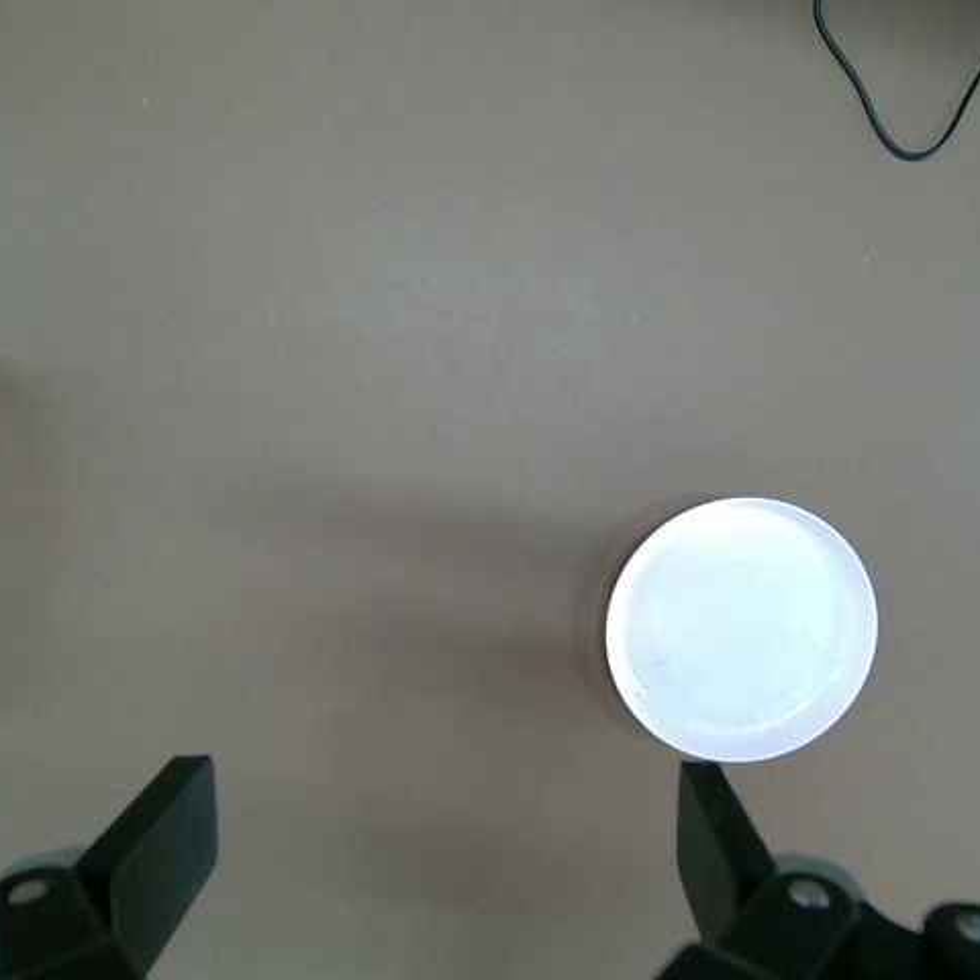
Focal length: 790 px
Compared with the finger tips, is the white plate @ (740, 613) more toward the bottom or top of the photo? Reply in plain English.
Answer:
The white plate @ (740, 613) is closer to the top edge than the finger tips.
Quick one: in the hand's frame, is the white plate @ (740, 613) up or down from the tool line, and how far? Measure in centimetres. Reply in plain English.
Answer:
The gripper's vertical error to the white plate @ (740, 613), expressed in its own frame, is 6.8 centimetres down.
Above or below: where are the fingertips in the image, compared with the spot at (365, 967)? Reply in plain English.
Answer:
The fingertips appear above the spot at (365, 967) in the image.
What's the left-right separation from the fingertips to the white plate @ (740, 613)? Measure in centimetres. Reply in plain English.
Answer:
The left/right displacement of the white plate @ (740, 613) relative to the tool tip is 17.6 centimetres right.
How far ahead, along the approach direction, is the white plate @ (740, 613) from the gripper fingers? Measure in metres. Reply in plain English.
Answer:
Projected onto the approach axis, the distance from the fingertips to the white plate @ (740, 613) comes to 0.377 metres.
